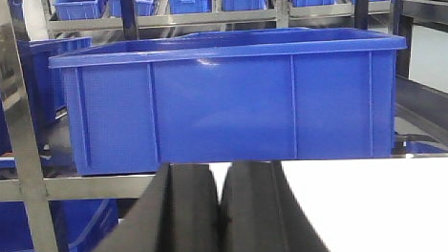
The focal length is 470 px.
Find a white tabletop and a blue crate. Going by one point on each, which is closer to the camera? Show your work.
White tabletop: pixel (421, 239), depth ≈ 42.8 cm
Blue crate: pixel (230, 99), depth ≈ 63.4 cm
Depths: 42.8 < 63.4
Answer: white tabletop
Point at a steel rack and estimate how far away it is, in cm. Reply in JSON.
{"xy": [6, 56], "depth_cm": 63.8}
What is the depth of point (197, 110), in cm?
64.0
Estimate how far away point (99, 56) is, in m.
0.629
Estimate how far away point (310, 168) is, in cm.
55.0
